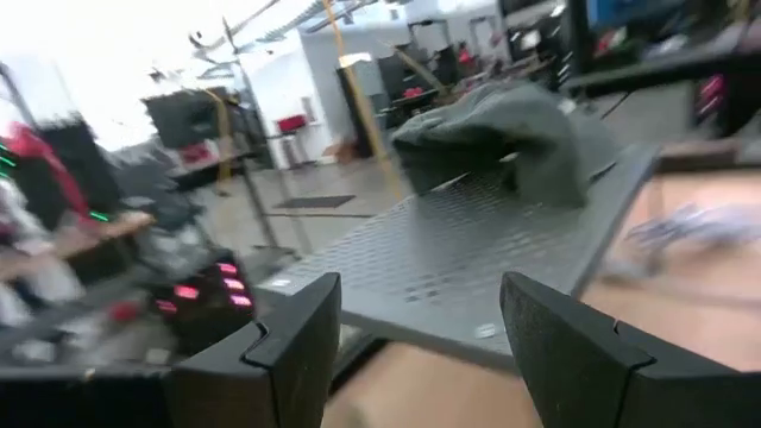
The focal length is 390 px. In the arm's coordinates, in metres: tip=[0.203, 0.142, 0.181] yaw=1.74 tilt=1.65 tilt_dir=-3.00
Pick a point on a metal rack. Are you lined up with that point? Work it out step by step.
Metal rack: at (452, 268)
Where the gripper would land if it went straight down: below the image
Gap right in the image: about 0.019 m
Gap up in the image: about 0.124 m
Image right, in the arm's axes = (cos(yaw), sin(yaw)) = (cos(1.74), sin(1.74)) = (-0.168, 0.986)
Image up, in the arm's axes = (-sin(yaw), cos(yaw)) = (-0.986, -0.168)
Move = gap right * image right + gap up * image up = 0.019 * (-0.168, 0.986) + 0.124 * (-0.986, -0.168) = (-0.125, -0.002) m
Target = tip + move = (0.203, 0.142) + (-0.125, -0.002) = (0.078, 0.140) m
Distance to move = sqrt((-0.125)^2 + (-0.002)^2) = 0.125 m
Lined up (within 0.02 m)? 0.125 >= 0.02, so no
